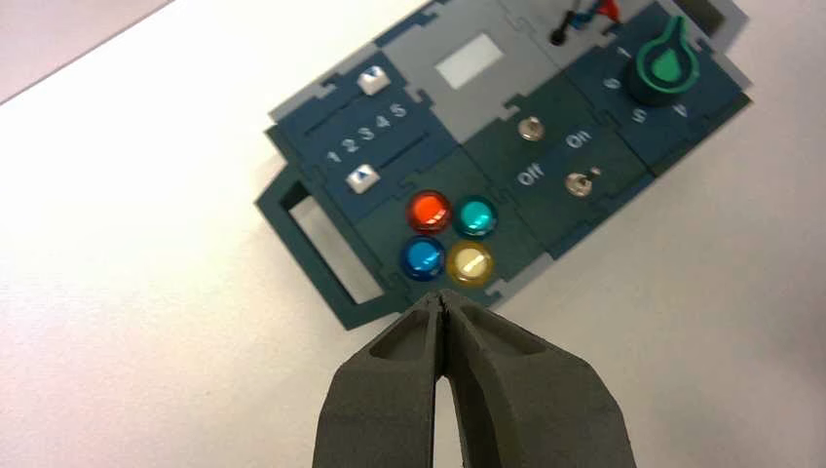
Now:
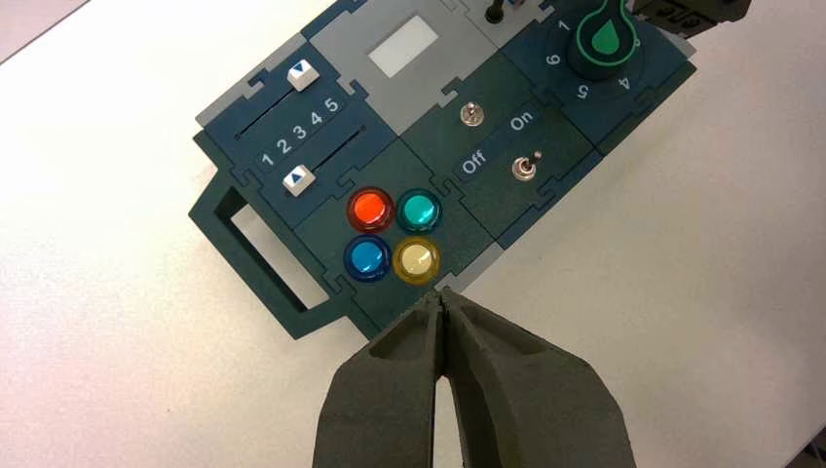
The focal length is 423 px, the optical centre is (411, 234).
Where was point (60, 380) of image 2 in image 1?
[110, 354]
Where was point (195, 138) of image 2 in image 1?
[265, 133]
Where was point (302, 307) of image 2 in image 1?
[356, 300]
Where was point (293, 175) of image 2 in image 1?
[360, 172]
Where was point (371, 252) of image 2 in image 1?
[426, 252]
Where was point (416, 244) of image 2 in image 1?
[470, 248]
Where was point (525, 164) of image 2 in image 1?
[580, 180]
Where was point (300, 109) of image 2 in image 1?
[368, 112]
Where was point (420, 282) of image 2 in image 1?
[472, 285]
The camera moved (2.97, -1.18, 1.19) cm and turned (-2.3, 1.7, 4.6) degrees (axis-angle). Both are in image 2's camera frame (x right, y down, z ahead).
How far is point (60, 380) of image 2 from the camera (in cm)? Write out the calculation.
Match in image 1: (110, 354)
Lens distortion: small
Without the rotation = (110, 354) rotated by (2.3, -1.7, -4.6) degrees = (105, 363)
Shift in x = 105 - 60 = 45 px
Pixels from centre = 105 - 411 = -306 px
Depth = (focal length * move right - pixels from centre * move ahead) / shift = (423 * 2.97 - (-306) * 1.19) / 45 = (1256.31 - (-364.14)) / 45 = 1620.45 / 45 = 36.0 cm
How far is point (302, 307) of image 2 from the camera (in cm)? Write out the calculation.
Match in image 1: (356, 300)
Lens distortion: small
Without the rotation = (356, 300) rotated by (2.3, -1.7, -4.6) degrees = (348, 288)
Shift in x = 348 - 302 = 46 px
Pixels from centre = 348 - 411 = -63 px
Depth = (focal length * move right - pixels from centre * move ahead) / shift = (423 * 2.97 - (-63) * 1.19) / 46 = (1256.31 - (-74.97)) / 46 = 1331.28 / 46 = 28.9 cm
